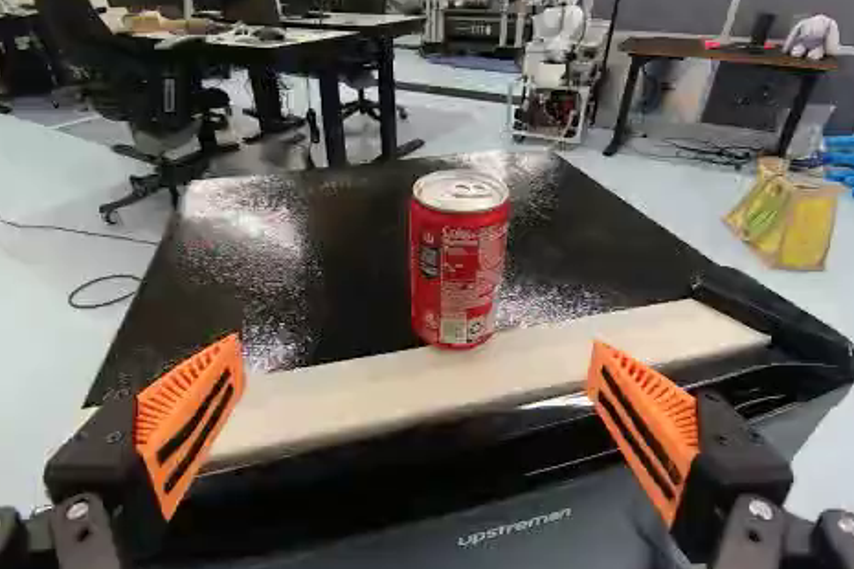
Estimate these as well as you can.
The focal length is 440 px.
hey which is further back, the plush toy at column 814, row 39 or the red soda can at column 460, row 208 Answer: the plush toy
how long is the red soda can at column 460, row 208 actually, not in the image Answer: around 0.11 meters
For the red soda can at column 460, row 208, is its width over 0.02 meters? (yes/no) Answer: yes
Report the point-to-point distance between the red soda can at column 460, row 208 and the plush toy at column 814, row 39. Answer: around 3.08 meters
